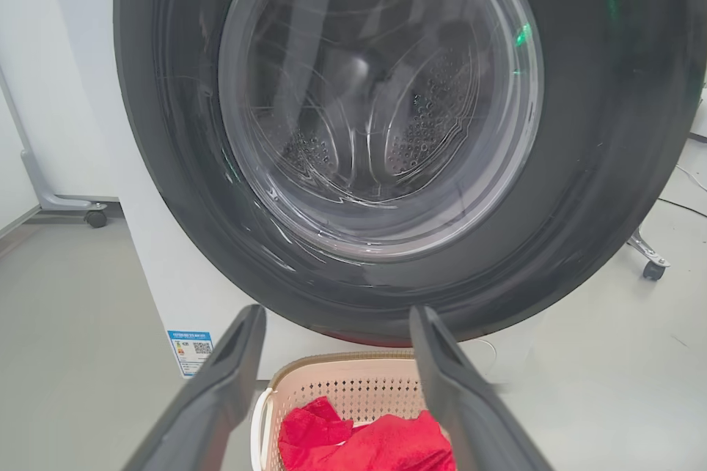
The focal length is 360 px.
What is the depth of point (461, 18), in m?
0.333
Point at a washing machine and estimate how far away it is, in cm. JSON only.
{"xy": [389, 154], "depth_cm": 42.7}
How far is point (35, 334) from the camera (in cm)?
69.0
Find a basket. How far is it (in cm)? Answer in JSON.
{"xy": [369, 379], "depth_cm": 51.2}
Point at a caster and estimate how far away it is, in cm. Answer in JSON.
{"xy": [95, 217], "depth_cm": 98.6}
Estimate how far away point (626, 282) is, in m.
0.909
